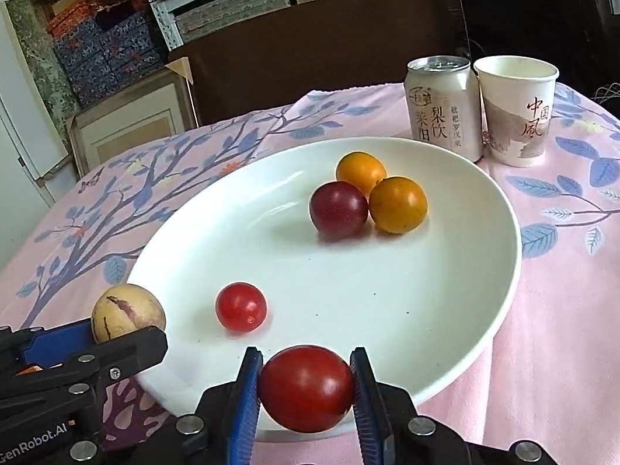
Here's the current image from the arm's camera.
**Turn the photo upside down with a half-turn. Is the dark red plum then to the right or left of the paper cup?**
Right

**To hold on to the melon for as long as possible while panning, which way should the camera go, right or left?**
Left

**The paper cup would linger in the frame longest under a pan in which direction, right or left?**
Right

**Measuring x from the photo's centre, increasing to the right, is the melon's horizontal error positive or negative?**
Negative

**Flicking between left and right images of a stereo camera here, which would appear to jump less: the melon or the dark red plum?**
The dark red plum

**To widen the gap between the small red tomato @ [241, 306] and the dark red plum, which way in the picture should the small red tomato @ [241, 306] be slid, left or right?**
Left

